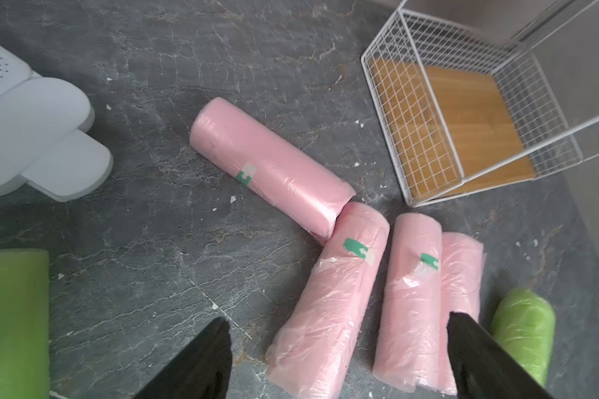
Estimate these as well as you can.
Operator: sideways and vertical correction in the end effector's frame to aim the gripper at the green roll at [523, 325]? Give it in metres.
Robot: Right by 0.191 metres, down by 0.174 metres.
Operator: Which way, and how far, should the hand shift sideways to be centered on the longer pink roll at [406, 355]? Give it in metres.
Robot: Right by 0.051 metres.
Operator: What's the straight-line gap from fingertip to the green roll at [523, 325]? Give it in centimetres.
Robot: 29.1 centimetres.
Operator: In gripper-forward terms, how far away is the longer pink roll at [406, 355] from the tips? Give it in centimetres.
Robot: 7.3 centimetres.
